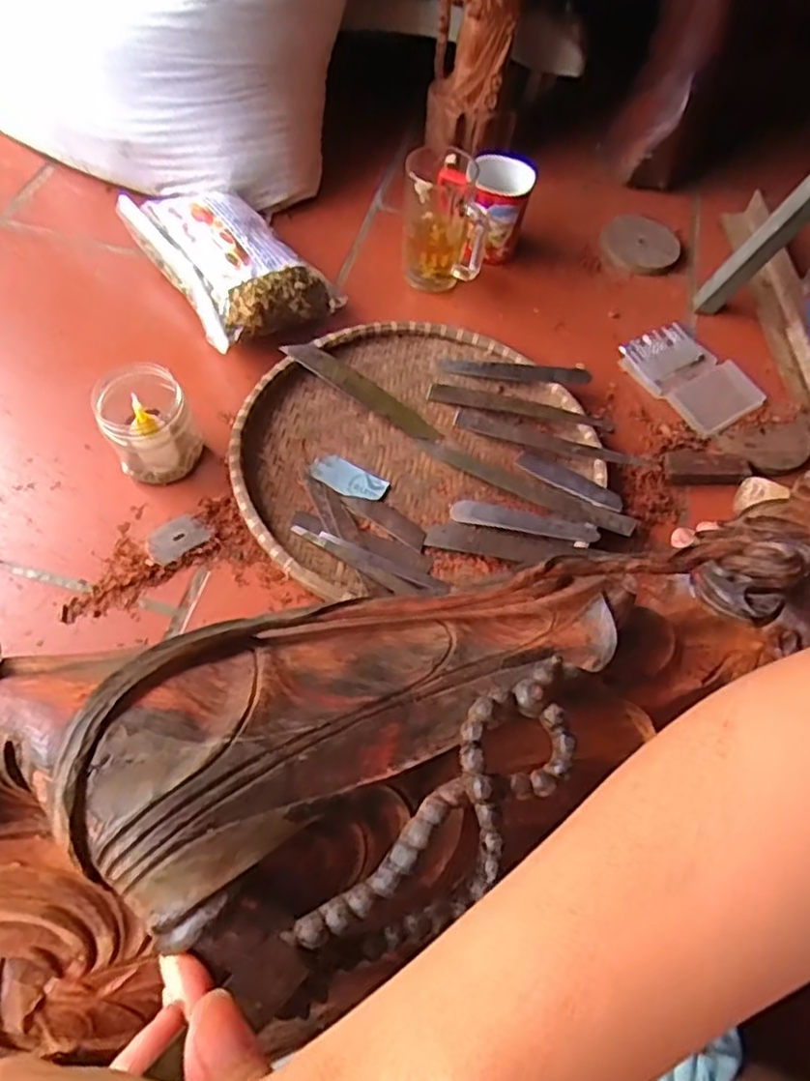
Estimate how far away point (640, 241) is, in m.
0.819
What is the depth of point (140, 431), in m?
0.548
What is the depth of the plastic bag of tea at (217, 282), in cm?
71.3
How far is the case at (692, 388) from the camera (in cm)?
71.2
